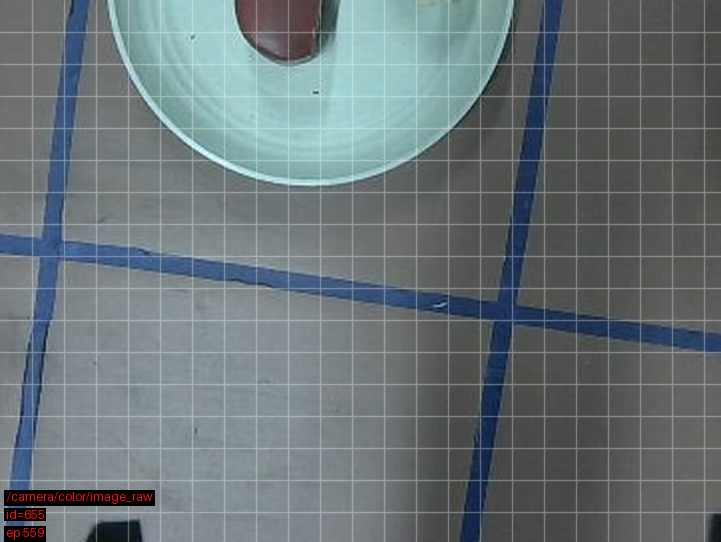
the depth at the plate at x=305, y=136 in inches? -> 18.5 inches
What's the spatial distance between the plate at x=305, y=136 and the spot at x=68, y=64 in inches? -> 5.1 inches
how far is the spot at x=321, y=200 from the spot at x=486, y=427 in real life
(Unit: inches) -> 5.8 inches
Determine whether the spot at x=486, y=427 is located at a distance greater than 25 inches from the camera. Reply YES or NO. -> NO
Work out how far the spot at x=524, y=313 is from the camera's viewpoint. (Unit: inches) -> 19.1 inches
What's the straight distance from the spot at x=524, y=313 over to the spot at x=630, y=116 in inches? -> 4.5 inches
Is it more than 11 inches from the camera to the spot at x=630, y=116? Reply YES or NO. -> YES
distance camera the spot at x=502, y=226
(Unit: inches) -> 18.9 inches
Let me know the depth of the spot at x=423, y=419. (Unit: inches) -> 19.4 inches
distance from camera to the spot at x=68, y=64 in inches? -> 18.6 inches
